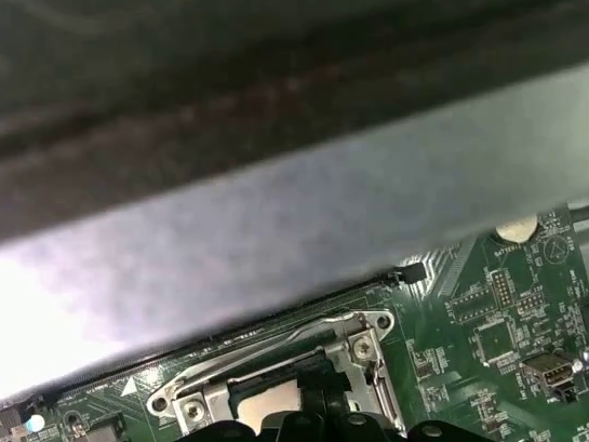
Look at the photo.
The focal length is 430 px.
The spot at pixel (292, 401) appears at a camera distance of 17cm.
The spot at pixel (540, 246) lies at a distance from the spot at pixel (62, 406) of about 21cm.
Measured from the camera, the spot at pixel (382, 313) is 18cm away.
Measured point to point, the spot at pixel (473, 303) and the spot at pixel (292, 401) are 9cm apart.
The distance from the camera to the spot at pixel (540, 246) comes out to 19cm.
Looking through the camera, the spot at pixel (473, 303) is about 18cm away.
